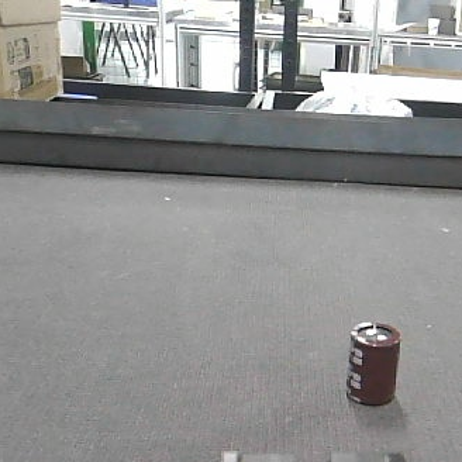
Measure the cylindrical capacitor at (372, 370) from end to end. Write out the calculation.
Actual span ≈ 4.9 cm
Endpoints: (370, 404), (377, 323)
Span in pixels = √((377 − 370)² + (404 − 323)²) = 81 px
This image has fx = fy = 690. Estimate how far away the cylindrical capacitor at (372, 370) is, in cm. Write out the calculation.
Depth = focal length × actual span / span in pixels = 690 × 4.9 / 81 = 41.7 cm
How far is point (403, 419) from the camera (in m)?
0.408
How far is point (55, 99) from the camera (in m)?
1.093
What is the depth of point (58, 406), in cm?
39.9
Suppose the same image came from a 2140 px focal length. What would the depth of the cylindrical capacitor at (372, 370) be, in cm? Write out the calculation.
Depth = focal length × actual span / span in pixels = 2140 × 4.9 / 81 = 129.5 cm
